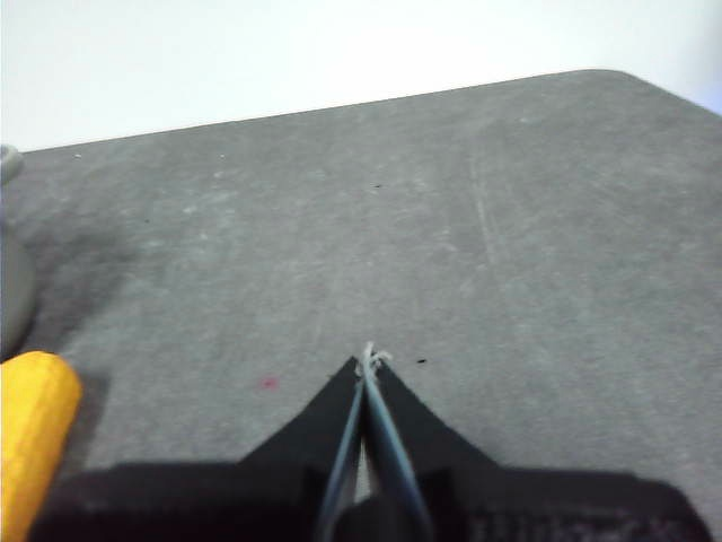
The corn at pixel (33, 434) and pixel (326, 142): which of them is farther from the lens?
Pixel (326, 142).

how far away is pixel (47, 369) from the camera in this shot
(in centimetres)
27.3 cm.

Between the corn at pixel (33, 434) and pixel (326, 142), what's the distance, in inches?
17.5 in.

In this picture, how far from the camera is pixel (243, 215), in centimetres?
47.4 cm.

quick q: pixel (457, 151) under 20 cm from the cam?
No.

